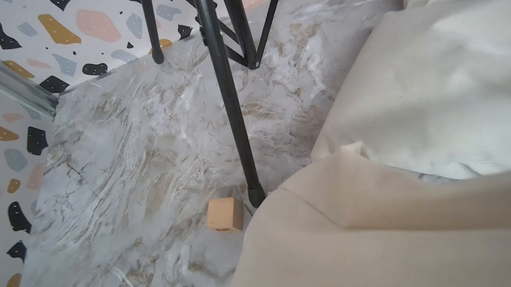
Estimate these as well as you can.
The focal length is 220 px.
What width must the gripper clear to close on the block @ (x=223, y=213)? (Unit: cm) 3.9
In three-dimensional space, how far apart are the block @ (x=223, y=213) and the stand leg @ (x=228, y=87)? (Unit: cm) 11.8
